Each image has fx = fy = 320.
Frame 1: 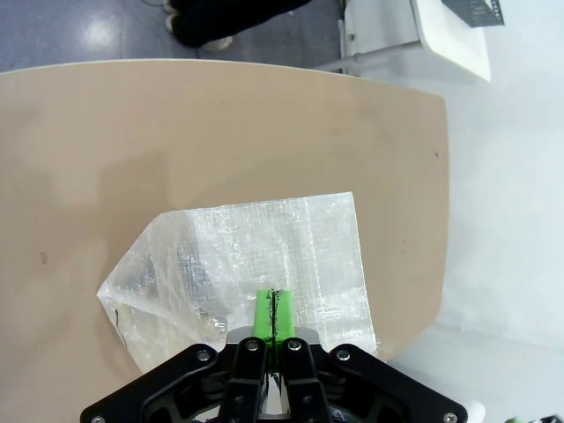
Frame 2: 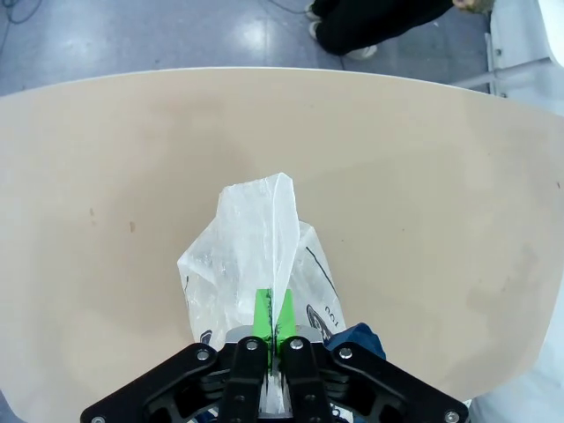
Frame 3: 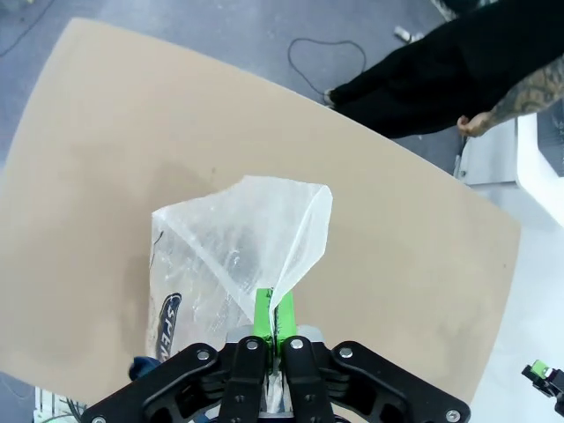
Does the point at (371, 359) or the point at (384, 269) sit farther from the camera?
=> point at (384, 269)
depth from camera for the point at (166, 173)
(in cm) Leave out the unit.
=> 44
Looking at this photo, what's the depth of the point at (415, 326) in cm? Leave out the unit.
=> 62
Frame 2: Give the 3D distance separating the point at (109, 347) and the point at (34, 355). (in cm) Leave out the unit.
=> 15
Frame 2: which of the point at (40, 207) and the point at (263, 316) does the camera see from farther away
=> point at (40, 207)
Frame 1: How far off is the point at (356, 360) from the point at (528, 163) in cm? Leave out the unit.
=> 141
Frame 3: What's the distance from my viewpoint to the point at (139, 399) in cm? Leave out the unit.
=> 8
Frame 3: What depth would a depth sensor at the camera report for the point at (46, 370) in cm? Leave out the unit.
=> 35
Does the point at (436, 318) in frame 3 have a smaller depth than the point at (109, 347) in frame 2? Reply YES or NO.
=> NO
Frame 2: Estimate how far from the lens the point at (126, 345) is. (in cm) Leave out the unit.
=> 38
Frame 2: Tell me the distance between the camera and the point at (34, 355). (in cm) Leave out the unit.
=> 36
